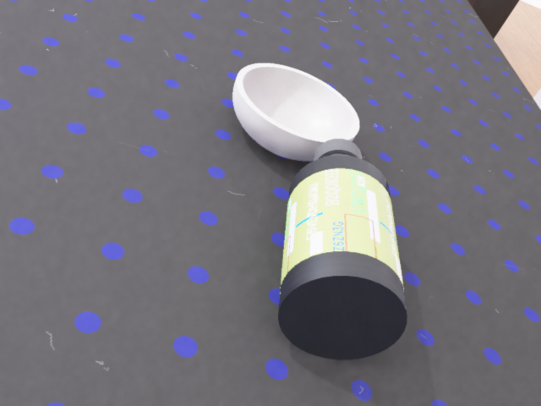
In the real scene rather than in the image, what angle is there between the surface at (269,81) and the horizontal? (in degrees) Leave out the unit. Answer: 73
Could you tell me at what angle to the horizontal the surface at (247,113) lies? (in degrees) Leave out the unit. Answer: 83
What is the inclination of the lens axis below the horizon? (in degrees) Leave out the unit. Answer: 37
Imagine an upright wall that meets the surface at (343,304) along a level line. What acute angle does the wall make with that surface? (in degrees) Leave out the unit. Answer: 0
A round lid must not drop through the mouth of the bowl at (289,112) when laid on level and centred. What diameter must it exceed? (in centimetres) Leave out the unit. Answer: 8
